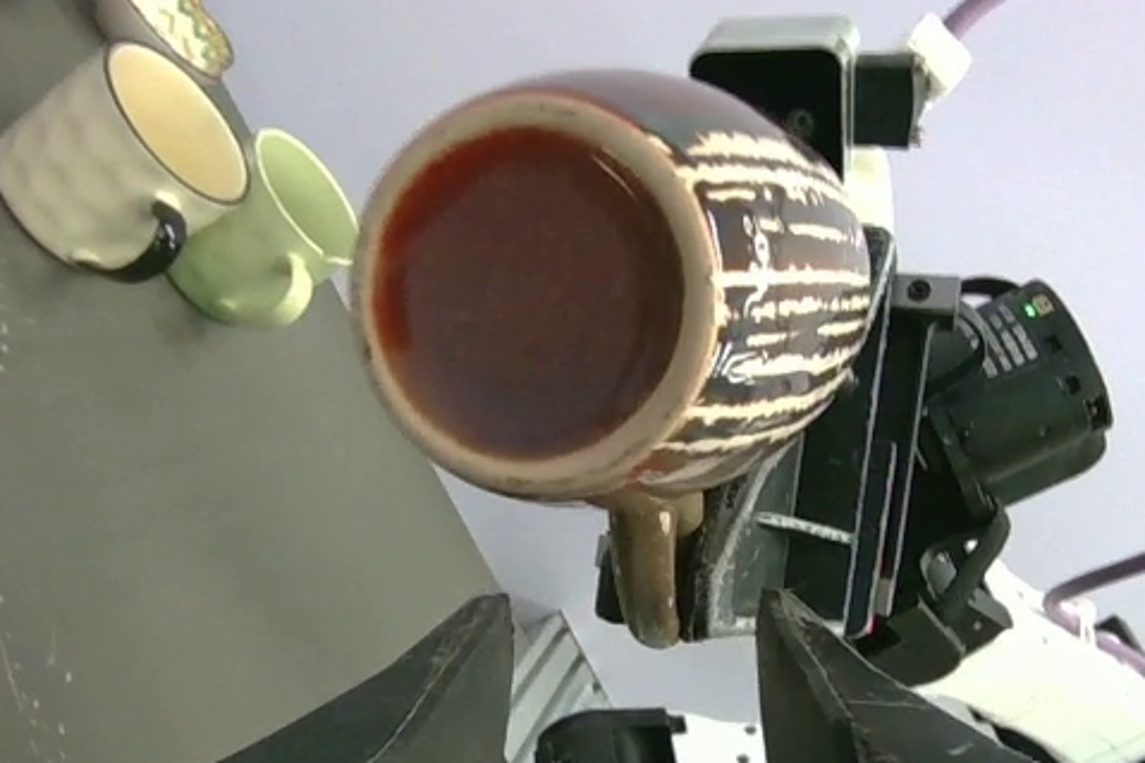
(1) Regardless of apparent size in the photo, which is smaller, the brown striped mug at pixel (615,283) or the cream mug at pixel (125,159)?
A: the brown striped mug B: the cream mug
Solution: A
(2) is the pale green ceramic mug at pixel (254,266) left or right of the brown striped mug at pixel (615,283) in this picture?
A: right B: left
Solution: B
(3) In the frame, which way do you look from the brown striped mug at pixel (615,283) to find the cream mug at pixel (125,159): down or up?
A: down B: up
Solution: B
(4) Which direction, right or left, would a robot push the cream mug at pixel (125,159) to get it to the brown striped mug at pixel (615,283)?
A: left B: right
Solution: B
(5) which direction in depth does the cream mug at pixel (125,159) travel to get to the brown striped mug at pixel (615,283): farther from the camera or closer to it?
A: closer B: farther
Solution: A
